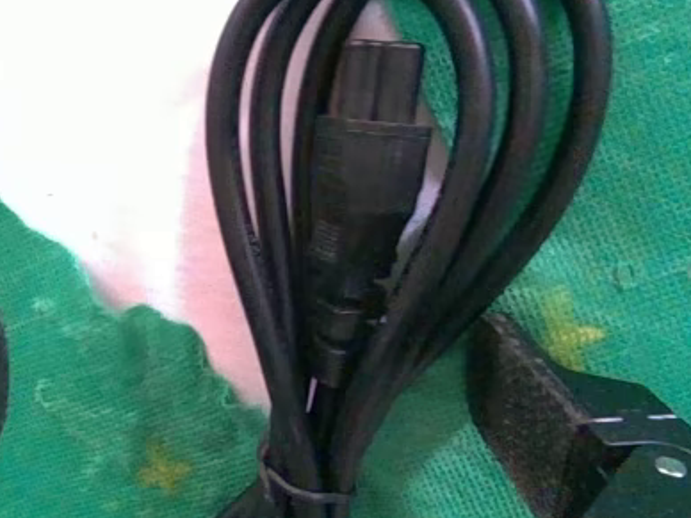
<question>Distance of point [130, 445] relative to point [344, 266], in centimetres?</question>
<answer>It comes to 7.1 centimetres.</answer>
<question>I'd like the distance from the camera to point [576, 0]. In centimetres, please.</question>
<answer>About 13.5 centimetres.</answer>
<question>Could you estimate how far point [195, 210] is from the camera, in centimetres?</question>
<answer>15.9 centimetres, roughly.</answer>
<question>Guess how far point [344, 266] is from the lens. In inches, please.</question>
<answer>The depth is 5.4 inches.</answer>
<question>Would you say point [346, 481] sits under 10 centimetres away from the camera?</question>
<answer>No.</answer>
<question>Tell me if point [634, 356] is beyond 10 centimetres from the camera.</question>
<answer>Yes.</answer>
